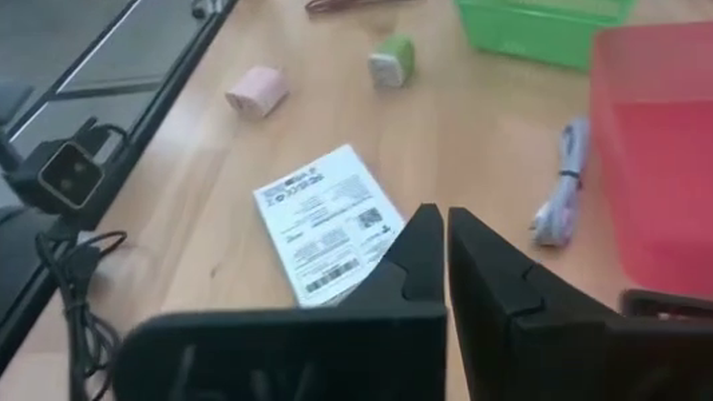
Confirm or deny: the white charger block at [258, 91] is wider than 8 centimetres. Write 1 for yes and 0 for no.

0

